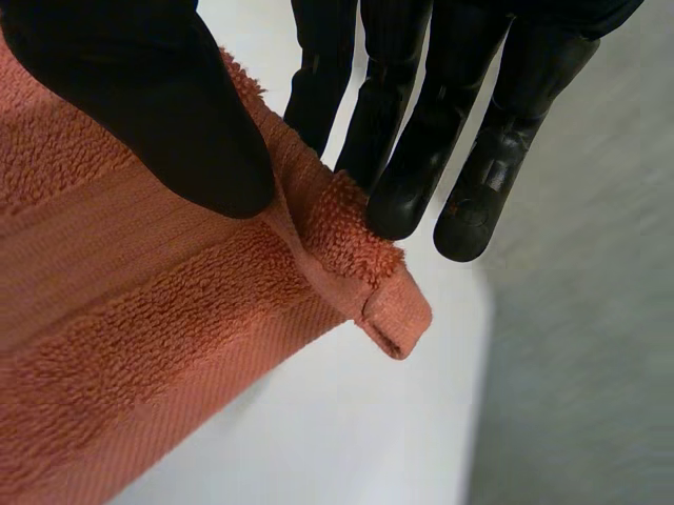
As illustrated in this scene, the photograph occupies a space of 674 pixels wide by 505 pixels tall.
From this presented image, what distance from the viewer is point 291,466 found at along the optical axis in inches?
8.12

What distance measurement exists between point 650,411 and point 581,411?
0.085 meters

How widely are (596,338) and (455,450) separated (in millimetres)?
357

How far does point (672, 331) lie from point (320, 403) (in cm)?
53.1

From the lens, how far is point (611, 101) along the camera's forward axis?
0.457 metres

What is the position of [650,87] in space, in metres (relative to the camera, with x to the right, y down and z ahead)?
(0.339, -0.173, 0.439)

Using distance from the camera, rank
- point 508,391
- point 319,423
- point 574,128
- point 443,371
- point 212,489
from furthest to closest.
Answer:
point 508,391, point 574,128, point 443,371, point 319,423, point 212,489

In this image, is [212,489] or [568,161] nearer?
[212,489]

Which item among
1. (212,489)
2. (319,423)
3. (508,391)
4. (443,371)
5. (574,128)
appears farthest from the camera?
(508,391)

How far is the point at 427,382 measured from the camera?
0.337 metres

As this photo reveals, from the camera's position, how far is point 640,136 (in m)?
0.459

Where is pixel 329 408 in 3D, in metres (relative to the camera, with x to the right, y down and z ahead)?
(-0.002, 0.093, 0.241)

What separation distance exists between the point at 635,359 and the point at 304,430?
21.67 inches

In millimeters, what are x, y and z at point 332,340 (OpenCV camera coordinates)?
(-1, 59, 267)

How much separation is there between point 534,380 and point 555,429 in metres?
0.101

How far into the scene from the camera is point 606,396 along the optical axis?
23.65 inches

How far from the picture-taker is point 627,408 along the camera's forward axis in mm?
598

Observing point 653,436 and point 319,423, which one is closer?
point 319,423

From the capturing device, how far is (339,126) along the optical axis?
46.8 centimetres

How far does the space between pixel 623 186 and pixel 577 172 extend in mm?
53

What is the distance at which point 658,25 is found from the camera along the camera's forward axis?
41.7cm

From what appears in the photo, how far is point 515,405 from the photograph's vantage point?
2.201 ft
